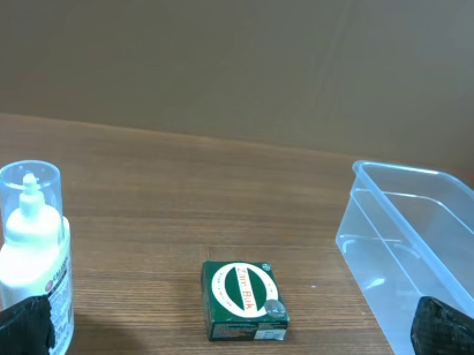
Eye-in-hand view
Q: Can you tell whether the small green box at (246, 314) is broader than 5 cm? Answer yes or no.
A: Yes
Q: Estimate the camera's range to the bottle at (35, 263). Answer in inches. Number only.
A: 7.7
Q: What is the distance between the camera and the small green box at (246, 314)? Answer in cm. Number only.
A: 28.7
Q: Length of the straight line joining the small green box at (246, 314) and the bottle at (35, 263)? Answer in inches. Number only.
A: 6.2
